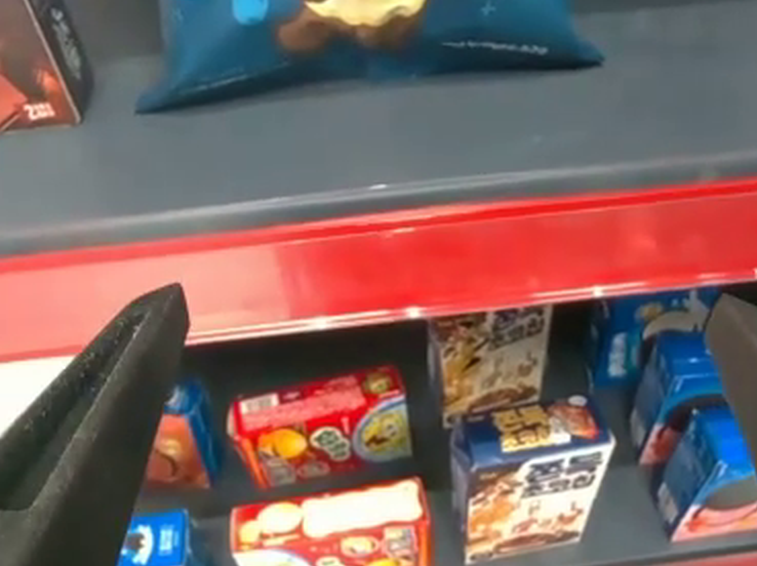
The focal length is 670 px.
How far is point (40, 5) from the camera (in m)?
0.261
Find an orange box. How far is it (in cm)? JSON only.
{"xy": [323, 540], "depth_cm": 52.5}
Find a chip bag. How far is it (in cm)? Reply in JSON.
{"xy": [263, 33], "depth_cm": 26.1}
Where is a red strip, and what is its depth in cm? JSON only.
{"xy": [368, 269], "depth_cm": 25.5}
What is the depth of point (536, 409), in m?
0.508
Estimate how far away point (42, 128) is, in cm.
29.2
